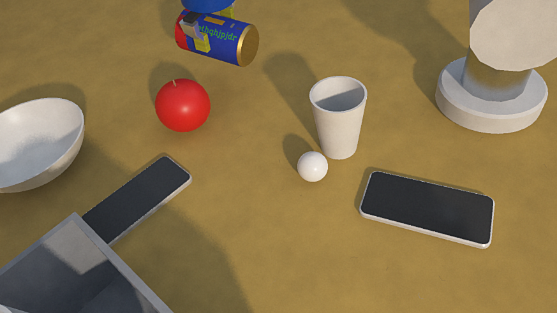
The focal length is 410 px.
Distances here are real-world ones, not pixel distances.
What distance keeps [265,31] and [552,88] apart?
19.36 inches

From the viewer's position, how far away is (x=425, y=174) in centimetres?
53.0

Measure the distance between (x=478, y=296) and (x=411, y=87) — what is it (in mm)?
334

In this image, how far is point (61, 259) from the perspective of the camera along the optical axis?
409mm

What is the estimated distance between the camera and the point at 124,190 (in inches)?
22.14

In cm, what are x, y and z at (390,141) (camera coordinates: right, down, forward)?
(15.7, -2.1, 57.5)

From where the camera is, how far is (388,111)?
2.012 feet

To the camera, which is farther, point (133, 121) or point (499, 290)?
point (133, 121)

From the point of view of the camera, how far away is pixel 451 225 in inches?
18.44

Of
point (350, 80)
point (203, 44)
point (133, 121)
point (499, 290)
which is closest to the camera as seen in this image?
point (499, 290)

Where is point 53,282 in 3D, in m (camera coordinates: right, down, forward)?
(-0.226, 0.126, 0.414)

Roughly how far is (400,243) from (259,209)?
0.17m

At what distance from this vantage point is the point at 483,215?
1.550ft

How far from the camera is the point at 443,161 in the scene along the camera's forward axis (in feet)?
1.77

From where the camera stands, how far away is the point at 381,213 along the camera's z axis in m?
0.49

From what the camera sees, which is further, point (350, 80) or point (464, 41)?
point (464, 41)

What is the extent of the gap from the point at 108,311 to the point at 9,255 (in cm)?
17.4

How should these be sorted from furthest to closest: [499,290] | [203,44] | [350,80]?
1. [203,44]
2. [350,80]
3. [499,290]

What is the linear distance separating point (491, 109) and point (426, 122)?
3.33 inches

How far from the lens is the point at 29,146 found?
650 millimetres

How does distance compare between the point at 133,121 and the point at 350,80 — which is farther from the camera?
the point at 133,121

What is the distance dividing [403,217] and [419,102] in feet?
0.70

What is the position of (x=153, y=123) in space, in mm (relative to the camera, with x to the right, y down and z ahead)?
(-201, -53, 660)
